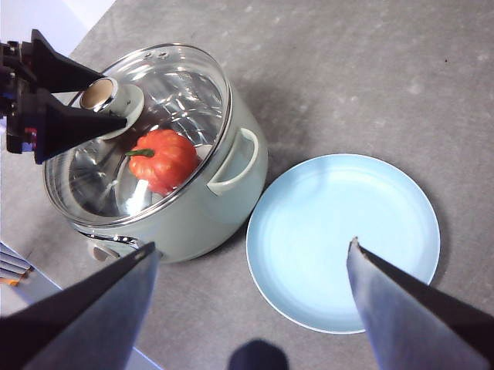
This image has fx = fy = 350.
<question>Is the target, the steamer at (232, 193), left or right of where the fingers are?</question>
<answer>My answer: left.</answer>
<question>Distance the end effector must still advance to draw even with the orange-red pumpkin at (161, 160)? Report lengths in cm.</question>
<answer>Approximately 26.9cm.</answer>
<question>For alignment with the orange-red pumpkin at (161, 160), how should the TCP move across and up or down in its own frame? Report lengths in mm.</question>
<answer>You'd move 105mm left and 48mm down.</answer>
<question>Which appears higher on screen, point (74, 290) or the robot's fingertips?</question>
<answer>The robot's fingertips are higher in the image.</answer>
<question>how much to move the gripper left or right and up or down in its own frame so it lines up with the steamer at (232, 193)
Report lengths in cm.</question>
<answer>Shift 2.1cm left and 7.1cm down.</answer>
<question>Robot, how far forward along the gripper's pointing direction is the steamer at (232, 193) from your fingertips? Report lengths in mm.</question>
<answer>Looks like 225mm.</answer>
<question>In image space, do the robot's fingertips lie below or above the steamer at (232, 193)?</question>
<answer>The robot's fingertips appear below the steamer at (232, 193) in the picture.</answer>
